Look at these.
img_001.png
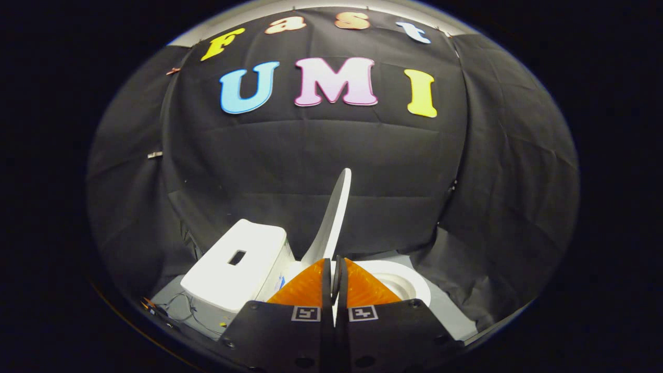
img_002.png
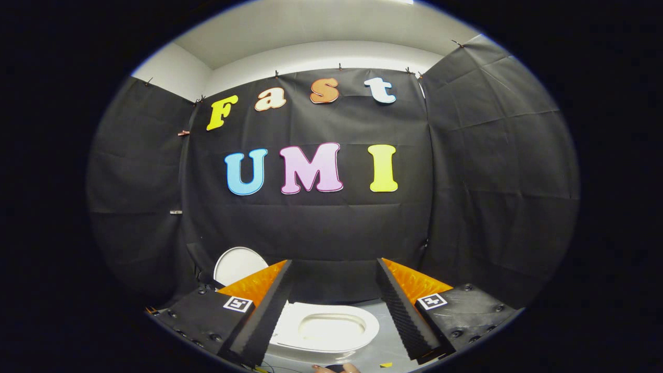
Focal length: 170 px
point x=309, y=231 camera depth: 91.9 cm
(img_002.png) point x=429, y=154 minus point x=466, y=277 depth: 35.4 cm
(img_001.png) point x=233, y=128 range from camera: 68.5 cm
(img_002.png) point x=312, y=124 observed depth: 98.6 cm
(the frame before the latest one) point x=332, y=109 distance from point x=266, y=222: 74.7 cm
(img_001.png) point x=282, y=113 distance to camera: 66.9 cm
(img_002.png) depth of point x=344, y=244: 89.9 cm
